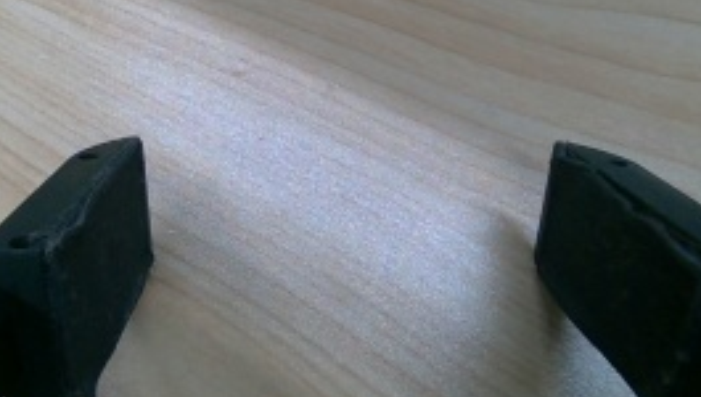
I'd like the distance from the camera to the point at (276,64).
about 122 millimetres

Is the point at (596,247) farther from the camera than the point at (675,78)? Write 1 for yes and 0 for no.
0

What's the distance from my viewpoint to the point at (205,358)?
about 97 millimetres

